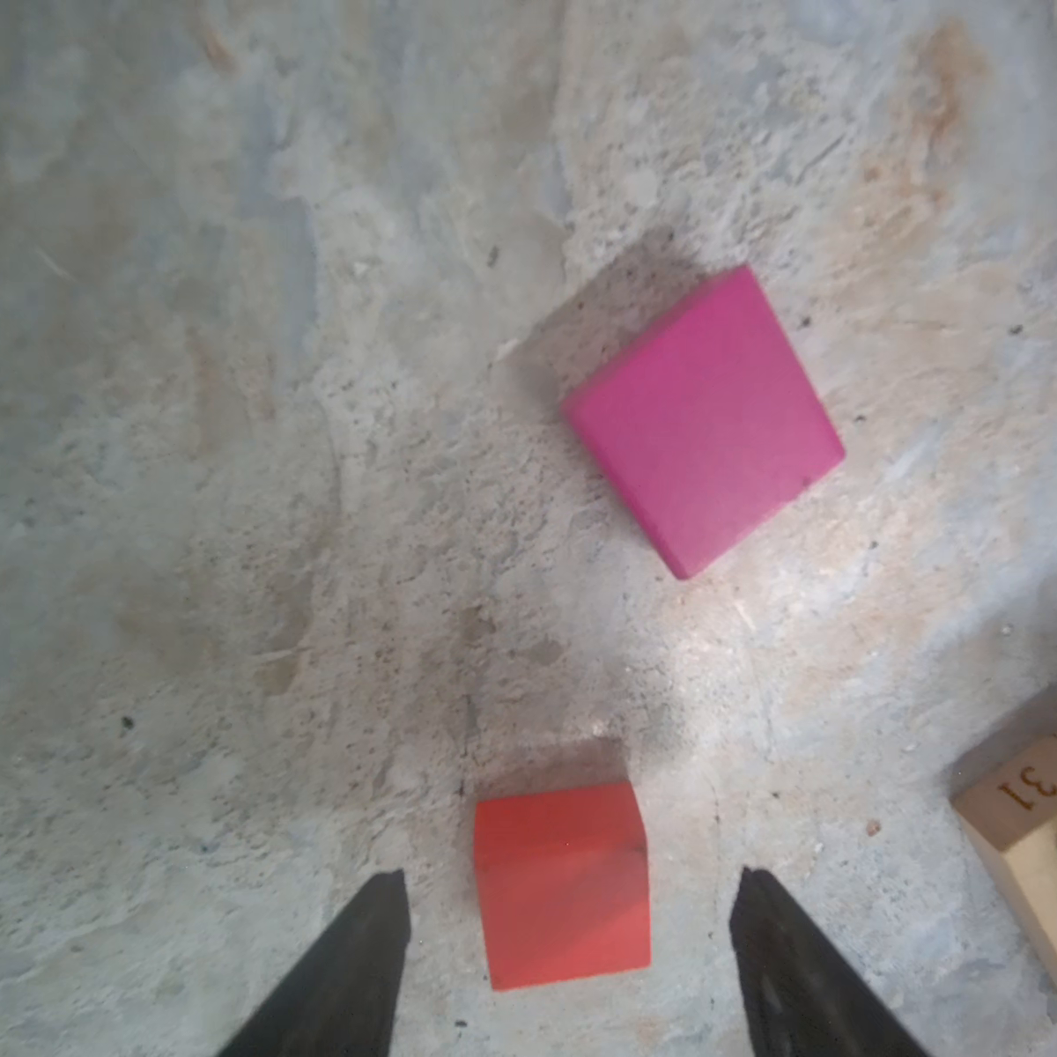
Sorting detections by x descending, would the magenta cube at (704, 422) come after or before an object sitting exactly at the image centre? before
If y increases upward from the bottom of the image, is the y of the magenta cube at (704, 422) minus the y of the red cube at (560, 883) positive or negative? positive
Panning which way, left or right, would be sensible if you want the magenta cube at (704, 422) centred in the shot? right
